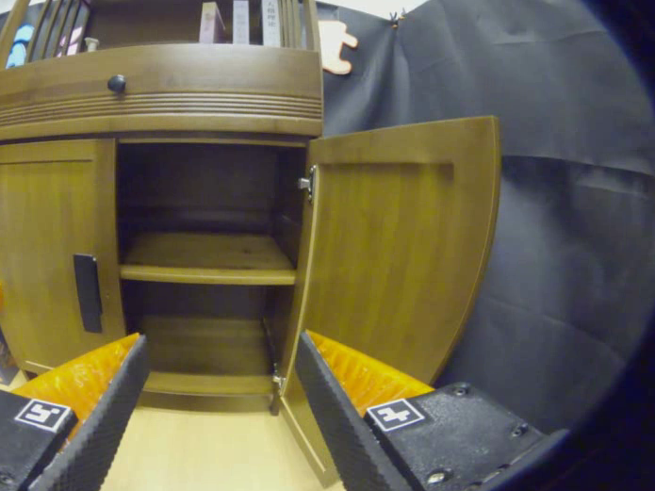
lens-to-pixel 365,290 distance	30.8cm
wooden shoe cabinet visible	Yes
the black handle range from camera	31.6cm
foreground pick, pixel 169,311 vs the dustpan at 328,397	Not in the image
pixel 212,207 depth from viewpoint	67.4cm
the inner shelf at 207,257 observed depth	47.8cm
